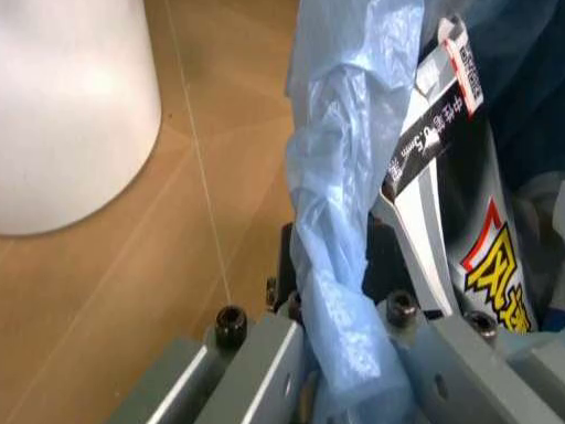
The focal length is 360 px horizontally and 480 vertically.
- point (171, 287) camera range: 52.7cm
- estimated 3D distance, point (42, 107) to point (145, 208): 18.7cm
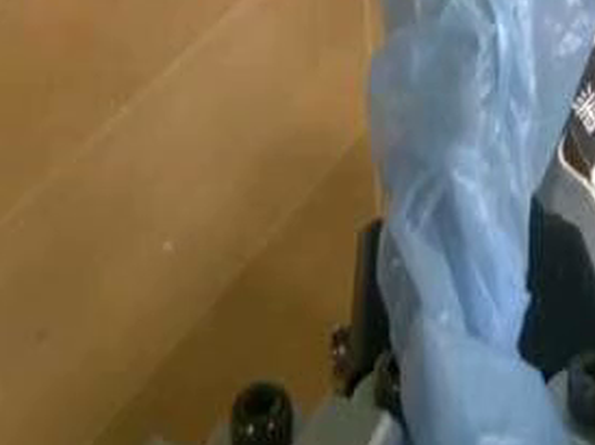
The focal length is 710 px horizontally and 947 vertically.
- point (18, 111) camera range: 58.7cm
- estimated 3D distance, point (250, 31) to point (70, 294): 21.8cm
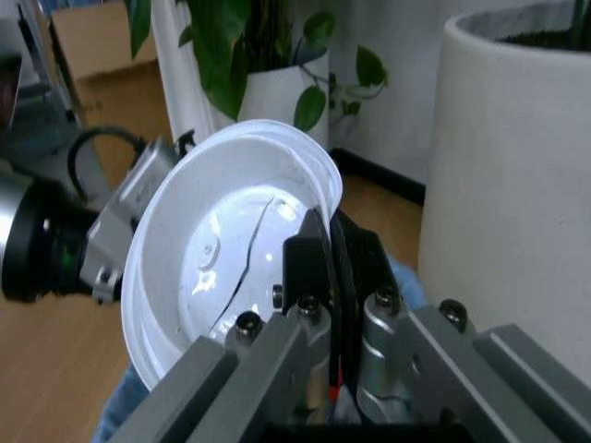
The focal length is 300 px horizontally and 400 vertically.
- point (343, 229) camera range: 13.0cm
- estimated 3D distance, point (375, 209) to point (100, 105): 111.7cm
